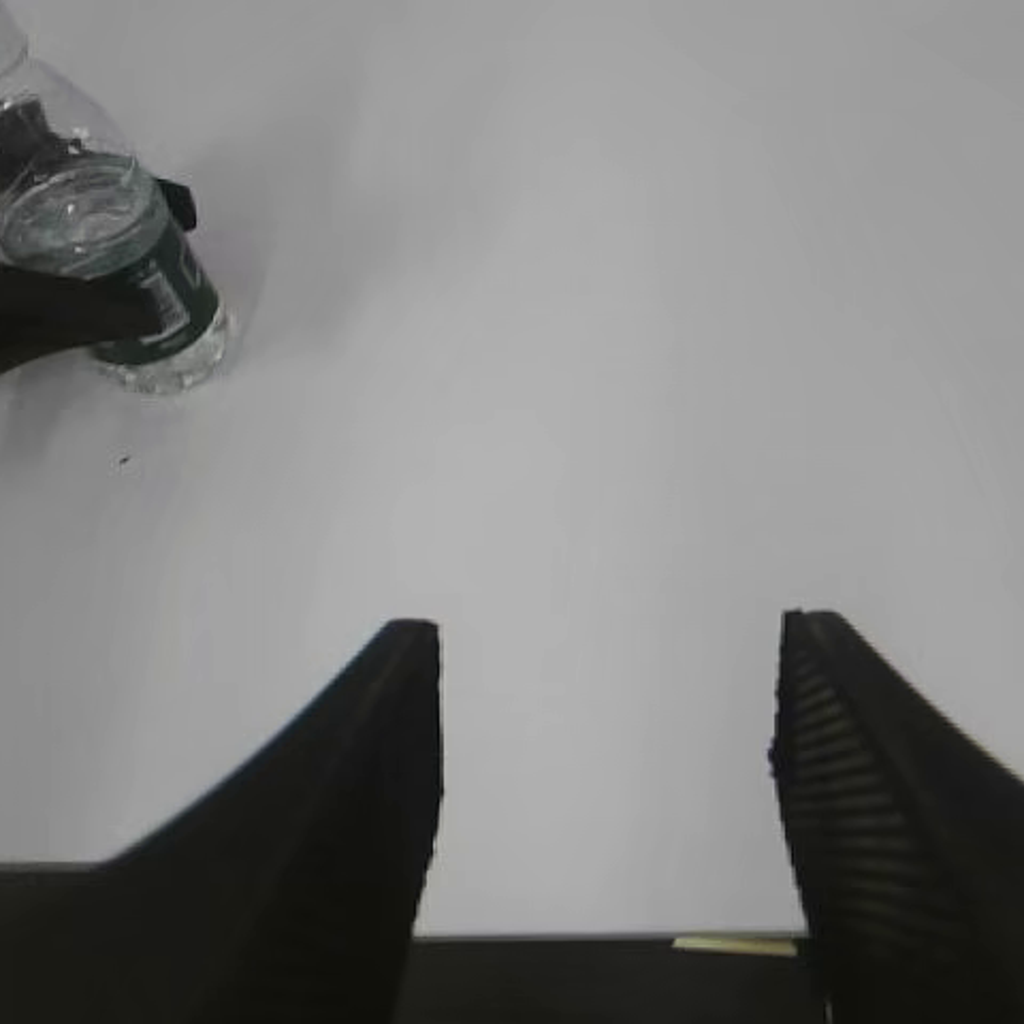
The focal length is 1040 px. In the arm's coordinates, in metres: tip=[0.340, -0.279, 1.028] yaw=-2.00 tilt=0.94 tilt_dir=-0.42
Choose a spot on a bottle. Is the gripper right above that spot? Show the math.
Bottle: pixel (71, 208)
Going straight down, the gripper lands at: (610, 937)
Gap right in the picture ≈ -0.200 m
Gap up in the picture ≈ 0.247 m
Picture right, in the arm's axes = (cos(yaw), sin(yaw)) = (cos(-2.00), sin(-2.00)) = (-0.416, -0.909)
Picture up, in the arm's axes = (-sin(yaw), cos(yaw)) = (0.909, -0.416)
Move = gap right × picture right + gap up × picture up = -0.200 × (-0.416, -0.909) + 0.247 × (0.909, -0.416) = (0.308, 0.079) m
Target = tip + move = (0.340, -0.279) + (0.308, 0.079) = (0.648, -0.200) m
Length of the move = √(0.308² + 0.079²) = 0.318 m
Lined up (within 0.02 m)? 0.318 ≥ 0.02, so no
